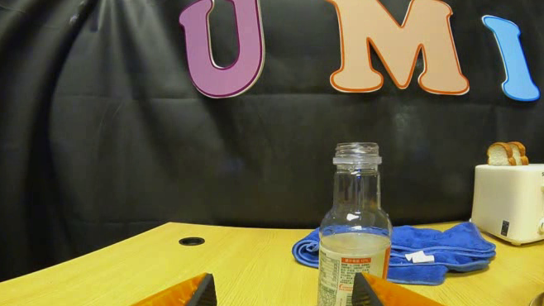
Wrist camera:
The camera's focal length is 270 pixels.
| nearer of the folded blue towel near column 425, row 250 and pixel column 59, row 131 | The folded blue towel near column 425, row 250 |
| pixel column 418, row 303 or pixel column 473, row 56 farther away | Pixel column 473, row 56 |
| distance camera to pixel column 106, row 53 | 64.0cm |
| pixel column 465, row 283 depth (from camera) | 23.2cm |
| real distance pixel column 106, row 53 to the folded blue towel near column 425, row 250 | 95.4cm |
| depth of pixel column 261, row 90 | 55.0cm |
